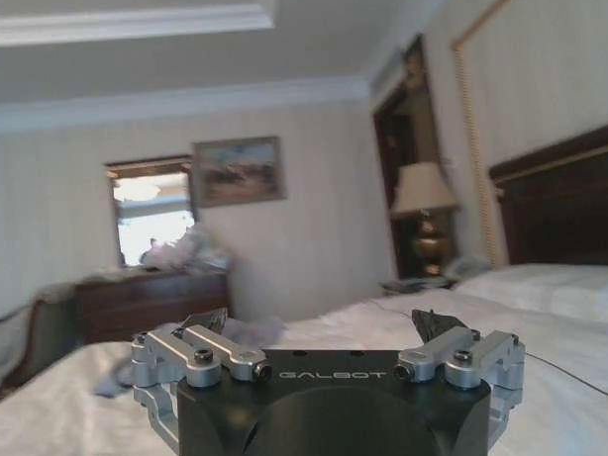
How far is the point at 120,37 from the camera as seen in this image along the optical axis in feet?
8.475

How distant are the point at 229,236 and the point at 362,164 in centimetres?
147.2

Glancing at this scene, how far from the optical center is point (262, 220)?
11.953 feet

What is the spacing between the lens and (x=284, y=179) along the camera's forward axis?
3.698 metres

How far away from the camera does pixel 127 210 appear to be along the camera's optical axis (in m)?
3.429

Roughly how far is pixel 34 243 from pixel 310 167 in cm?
255.5

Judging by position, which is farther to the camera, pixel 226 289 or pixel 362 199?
pixel 362 199

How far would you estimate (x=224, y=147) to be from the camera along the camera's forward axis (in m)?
3.628

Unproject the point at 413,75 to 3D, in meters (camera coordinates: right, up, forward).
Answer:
(0.803, 1.122, 2.843)

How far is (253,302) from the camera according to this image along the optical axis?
357.5 centimetres

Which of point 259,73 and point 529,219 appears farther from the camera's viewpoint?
point 259,73

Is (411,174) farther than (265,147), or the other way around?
(265,147)

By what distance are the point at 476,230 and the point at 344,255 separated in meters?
1.551

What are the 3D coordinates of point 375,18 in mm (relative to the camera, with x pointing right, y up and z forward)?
(533, 1561, 2864)

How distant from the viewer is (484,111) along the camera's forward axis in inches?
84.16

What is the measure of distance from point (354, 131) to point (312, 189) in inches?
28.79

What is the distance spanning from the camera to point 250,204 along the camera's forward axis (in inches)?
143.09

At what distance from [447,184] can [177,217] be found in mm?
2292

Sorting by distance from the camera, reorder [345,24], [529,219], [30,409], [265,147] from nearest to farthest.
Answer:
1. [30,409]
2. [529,219]
3. [345,24]
4. [265,147]

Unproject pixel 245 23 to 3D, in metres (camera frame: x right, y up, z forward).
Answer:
(-0.415, 1.443, 2.705)

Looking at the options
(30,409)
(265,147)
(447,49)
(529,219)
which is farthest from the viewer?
(265,147)

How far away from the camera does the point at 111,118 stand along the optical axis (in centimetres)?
349.4

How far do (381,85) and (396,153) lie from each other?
64.8 cm
